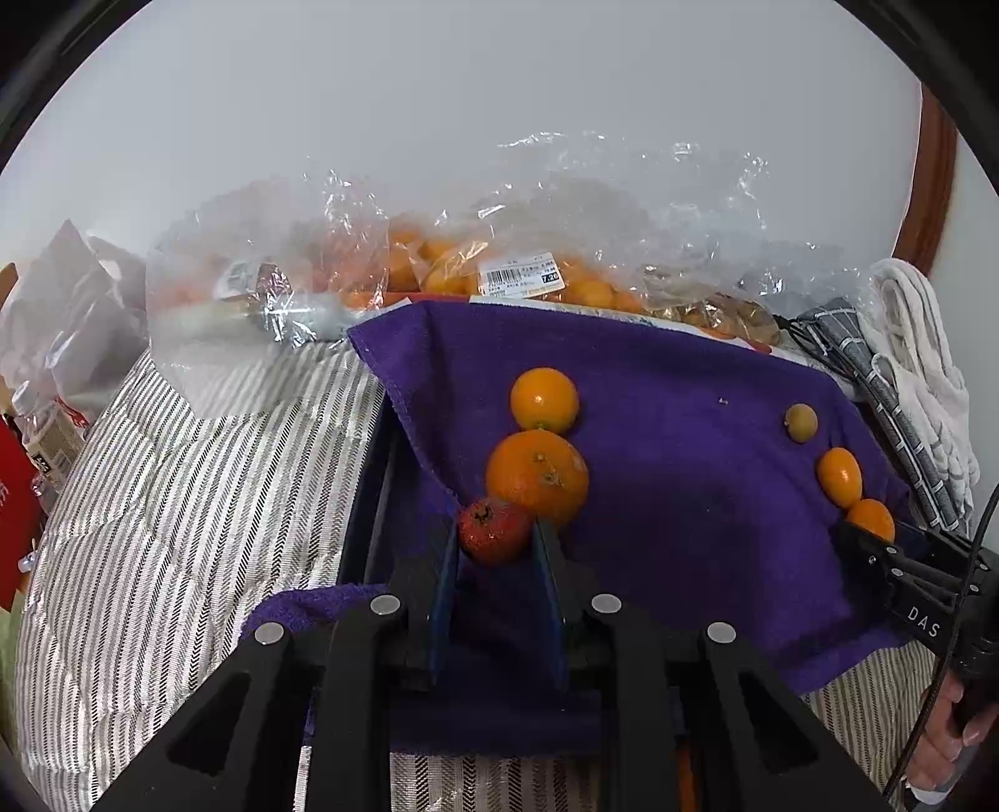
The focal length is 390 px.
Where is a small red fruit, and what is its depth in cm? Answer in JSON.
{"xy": [494, 528], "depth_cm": 11.0}
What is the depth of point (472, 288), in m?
0.257
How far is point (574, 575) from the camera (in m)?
0.089
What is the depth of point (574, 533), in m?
0.152
